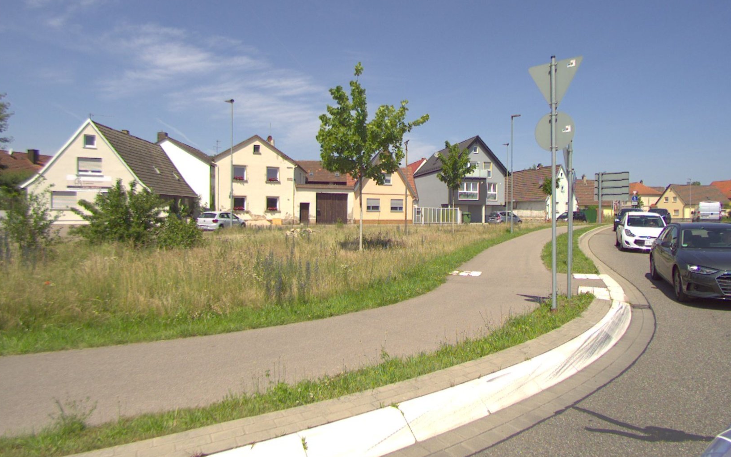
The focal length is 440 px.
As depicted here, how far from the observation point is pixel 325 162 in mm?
14300

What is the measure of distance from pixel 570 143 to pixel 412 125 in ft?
25.4

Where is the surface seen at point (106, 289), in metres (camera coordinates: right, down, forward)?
(-3.94, 0.88, 6.85)

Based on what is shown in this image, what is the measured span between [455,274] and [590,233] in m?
19.4

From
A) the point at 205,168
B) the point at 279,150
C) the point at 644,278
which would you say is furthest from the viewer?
the point at 205,168

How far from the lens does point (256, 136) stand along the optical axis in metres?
41.1

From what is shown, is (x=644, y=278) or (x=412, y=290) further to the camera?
(x=644, y=278)

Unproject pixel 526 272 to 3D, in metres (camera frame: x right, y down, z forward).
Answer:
(4.51, 1.17, 12.34)

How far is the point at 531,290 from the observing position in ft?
30.9

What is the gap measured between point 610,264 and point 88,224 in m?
16.5

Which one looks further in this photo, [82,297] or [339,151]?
[339,151]

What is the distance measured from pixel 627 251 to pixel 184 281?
16430 mm

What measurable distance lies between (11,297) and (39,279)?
71.4 inches

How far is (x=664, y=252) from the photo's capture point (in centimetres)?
1013

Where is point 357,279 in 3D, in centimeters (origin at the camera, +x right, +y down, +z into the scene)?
(-16, 103, 934)

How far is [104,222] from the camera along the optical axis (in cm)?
1425

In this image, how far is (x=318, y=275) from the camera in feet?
29.9

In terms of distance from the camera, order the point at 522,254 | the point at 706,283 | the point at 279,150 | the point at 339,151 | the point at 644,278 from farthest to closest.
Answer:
1. the point at 279,150
2. the point at 522,254
3. the point at 339,151
4. the point at 644,278
5. the point at 706,283

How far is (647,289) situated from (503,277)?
3230 millimetres

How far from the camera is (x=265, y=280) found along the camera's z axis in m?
7.75

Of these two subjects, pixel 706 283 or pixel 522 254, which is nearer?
pixel 706 283

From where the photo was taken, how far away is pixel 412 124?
14.8 metres

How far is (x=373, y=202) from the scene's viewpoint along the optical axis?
46497 millimetres
